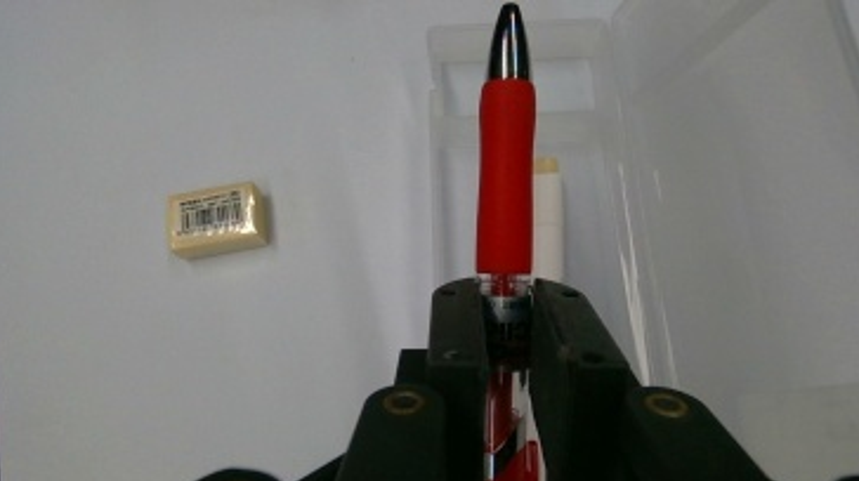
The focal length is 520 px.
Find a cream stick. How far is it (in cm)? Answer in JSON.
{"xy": [548, 218], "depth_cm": 19.7}
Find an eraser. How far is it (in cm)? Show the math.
Position in the image: (215, 220)
Edges: (165, 230), (267, 212)
Size in the image = √((267 − 165)² + (230 − 212)²) = 104 px
True size ≈ 3.6 cm
Depth = focal length × true size ÷ size in the image = 520 × 3.6 ÷ 104 = 18.0 cm
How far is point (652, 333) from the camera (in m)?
0.184
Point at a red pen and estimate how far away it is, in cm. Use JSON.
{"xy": [503, 187], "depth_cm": 9.1}
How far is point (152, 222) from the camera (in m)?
0.202
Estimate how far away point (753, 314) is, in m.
0.186
